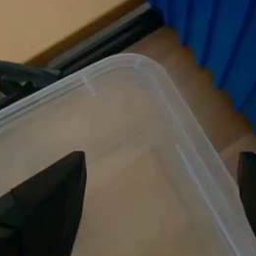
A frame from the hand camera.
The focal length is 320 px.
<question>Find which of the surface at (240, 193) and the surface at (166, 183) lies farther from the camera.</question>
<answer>the surface at (166, 183)</answer>
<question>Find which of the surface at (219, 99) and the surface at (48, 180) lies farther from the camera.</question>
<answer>the surface at (219, 99)</answer>
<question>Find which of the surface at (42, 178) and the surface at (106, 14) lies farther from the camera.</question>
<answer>the surface at (106, 14)</answer>
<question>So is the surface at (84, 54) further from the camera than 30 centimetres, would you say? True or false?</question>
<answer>true</answer>
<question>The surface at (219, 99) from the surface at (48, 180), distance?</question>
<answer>30 centimetres</answer>
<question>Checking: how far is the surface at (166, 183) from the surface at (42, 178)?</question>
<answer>26 centimetres</answer>
